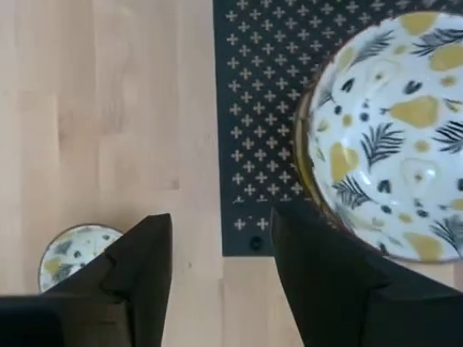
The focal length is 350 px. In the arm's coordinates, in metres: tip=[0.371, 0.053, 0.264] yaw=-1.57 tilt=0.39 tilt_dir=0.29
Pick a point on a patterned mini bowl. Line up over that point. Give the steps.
Patterned mini bowl: pixel (79, 244)
Spot straight below the gripper: (223, 189)
Gap right in the image ≈ -0.151 m
Gap up in the image ≈ -0.066 m
Image right, in the arm's axes = (cos(yaw), sin(yaw)) = (cos(-1.57), sin(-1.57)) = (0.001, -1.000)
Image up, in the arm's axes = (-sin(yaw), cos(yaw)) = (1.000, 0.001)
Move = gap right × image right + gap up × image up = -0.151 × (0.001, -1.000) + (-0.066) × (1.000, 0.001) = (-0.066, 0.151) m
Target = tip + move = (0.371, 0.053) + (-0.066, 0.151) = (0.305, 0.204) m
Distance to move = √((-0.066)² + 0.151²) = 0.165 m
Lined up before moving (within 0.02 m)? 0.165 ≥ 0.02, so no
